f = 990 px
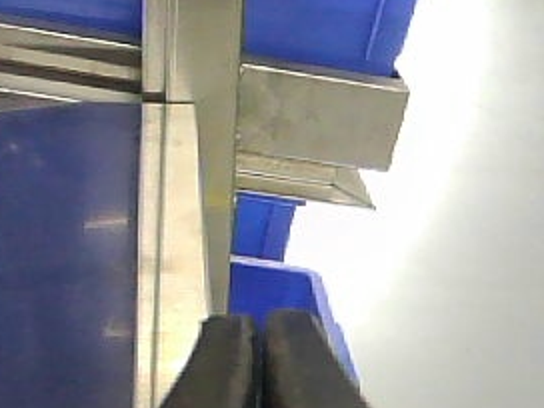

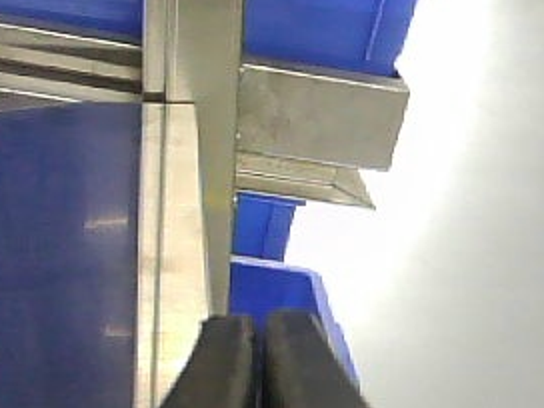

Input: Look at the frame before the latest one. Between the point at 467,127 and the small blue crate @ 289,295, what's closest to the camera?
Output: The small blue crate @ 289,295
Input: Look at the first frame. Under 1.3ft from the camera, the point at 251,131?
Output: No
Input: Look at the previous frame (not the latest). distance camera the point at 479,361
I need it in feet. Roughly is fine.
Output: 6ft
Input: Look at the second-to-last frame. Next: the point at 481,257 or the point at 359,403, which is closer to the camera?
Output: The point at 359,403
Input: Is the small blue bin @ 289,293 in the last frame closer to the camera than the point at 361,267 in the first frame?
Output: Yes
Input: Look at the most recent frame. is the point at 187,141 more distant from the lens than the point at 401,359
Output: No
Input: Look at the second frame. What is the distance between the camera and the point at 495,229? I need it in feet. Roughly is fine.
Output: 7ft
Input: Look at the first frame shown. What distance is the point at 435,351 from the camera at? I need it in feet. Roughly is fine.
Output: 6ft
